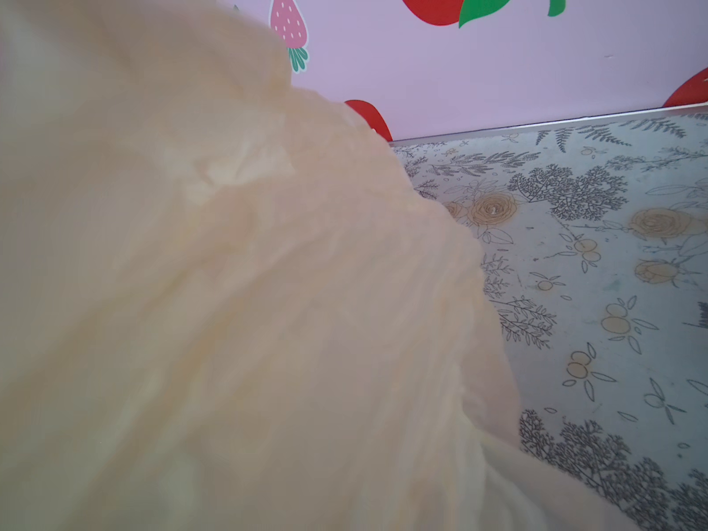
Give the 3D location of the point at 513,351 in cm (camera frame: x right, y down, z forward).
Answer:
(10.7, 5.4, 21.6)

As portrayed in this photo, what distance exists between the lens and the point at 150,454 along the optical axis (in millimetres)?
91

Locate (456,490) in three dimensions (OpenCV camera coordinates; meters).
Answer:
(0.027, 0.057, 0.086)

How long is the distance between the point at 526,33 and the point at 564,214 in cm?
18.3

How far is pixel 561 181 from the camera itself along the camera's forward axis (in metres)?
0.282

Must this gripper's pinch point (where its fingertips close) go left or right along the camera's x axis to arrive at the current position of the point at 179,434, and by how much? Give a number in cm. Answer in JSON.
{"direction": "left", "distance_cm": 4.8}

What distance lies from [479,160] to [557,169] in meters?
0.075

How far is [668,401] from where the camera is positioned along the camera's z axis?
174 millimetres

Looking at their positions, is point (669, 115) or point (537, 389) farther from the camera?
point (669, 115)

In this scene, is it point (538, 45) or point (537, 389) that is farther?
point (538, 45)

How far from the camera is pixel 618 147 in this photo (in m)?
0.279

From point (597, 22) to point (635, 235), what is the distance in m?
0.190

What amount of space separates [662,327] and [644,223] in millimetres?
78

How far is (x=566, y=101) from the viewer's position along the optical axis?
1.105 feet

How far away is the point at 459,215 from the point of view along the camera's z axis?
0.308 m

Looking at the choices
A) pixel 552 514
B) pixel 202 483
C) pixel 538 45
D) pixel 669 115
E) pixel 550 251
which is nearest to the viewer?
pixel 202 483

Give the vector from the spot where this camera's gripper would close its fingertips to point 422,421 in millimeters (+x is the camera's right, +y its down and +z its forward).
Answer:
(44, 23, 58)

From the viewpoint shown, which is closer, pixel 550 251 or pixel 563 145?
pixel 550 251

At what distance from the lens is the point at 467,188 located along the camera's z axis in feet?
1.063

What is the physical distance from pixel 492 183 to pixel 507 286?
0.117 meters

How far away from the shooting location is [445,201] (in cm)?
32.6

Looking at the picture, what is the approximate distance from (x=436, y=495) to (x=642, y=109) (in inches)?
15.07

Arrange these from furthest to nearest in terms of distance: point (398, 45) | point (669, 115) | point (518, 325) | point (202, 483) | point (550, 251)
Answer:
point (398, 45), point (669, 115), point (550, 251), point (518, 325), point (202, 483)

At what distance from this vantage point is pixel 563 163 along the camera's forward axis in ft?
0.962

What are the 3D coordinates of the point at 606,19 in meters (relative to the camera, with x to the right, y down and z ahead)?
(0.218, -0.201, 0.279)

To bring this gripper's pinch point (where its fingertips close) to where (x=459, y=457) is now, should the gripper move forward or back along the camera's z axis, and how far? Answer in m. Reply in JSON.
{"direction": "back", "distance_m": 0.017}

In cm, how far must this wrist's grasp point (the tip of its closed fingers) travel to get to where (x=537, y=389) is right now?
16.2
